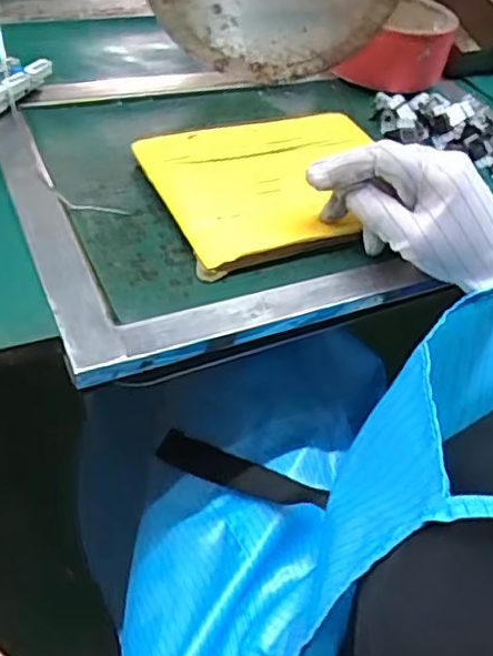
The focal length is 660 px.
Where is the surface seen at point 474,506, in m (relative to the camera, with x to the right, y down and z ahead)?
(0.063, 0.048, 0.193)

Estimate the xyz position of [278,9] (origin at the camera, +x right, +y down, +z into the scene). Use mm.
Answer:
(31, -306, 598)

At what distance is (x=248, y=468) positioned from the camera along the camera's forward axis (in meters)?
0.47

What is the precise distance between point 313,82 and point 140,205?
0.26 m

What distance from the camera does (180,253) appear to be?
0.43 metres

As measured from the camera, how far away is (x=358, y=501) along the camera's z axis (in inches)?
11.02

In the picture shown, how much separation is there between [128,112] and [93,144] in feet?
0.19

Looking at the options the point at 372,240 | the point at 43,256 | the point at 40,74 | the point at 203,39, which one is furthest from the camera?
the point at 203,39

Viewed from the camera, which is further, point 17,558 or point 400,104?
point 17,558

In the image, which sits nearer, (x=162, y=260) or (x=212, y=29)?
(x=162, y=260)

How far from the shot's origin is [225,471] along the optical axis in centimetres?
47.5

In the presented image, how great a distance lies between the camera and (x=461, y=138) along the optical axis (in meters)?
0.56

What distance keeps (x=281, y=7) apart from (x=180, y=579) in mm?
501

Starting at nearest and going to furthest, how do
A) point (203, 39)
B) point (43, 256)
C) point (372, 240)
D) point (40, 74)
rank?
point (43, 256), point (372, 240), point (40, 74), point (203, 39)

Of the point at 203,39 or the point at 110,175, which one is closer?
the point at 110,175

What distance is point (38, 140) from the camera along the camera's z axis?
473mm

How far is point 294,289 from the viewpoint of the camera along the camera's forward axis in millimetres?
411

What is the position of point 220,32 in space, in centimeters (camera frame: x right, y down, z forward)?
(-2.3, -26.7, 56.4)

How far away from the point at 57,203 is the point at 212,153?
0.12 metres

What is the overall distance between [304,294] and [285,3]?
35.5 centimetres

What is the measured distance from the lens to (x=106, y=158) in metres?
0.48

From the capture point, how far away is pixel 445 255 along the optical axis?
1.334 ft

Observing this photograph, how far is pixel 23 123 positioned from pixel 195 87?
16.8cm
